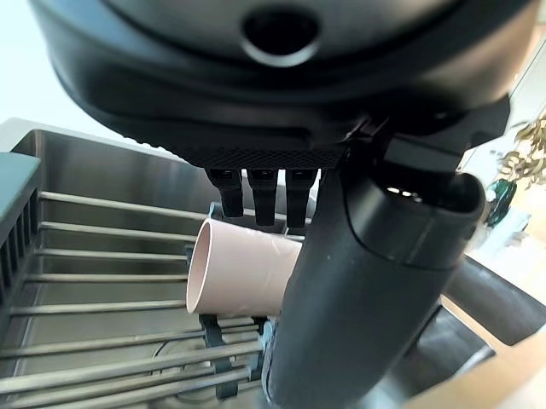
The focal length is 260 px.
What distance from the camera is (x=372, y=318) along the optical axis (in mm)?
80

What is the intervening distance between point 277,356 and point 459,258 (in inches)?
3.11

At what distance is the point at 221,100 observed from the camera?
53mm

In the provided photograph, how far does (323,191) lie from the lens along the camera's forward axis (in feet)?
0.274

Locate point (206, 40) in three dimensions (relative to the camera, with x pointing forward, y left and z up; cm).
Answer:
(4.6, 1.4, 3.1)

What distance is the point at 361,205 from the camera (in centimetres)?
6.9

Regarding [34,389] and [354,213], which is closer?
[354,213]

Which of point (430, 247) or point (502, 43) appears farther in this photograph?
point (430, 247)

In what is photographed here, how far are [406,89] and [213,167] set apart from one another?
0.062 m

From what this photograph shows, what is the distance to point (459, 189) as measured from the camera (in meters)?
0.069

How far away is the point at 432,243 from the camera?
0.218 feet

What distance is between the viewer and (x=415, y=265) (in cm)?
6.9

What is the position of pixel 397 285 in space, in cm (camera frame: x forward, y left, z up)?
(7.3, -3.1, -2.0)

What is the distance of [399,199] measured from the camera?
0.064 meters

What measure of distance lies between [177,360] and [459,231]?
0.230 meters

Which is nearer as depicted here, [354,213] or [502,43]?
[502,43]

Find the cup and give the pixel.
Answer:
(242, 277)

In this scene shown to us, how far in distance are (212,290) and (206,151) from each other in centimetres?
15.4
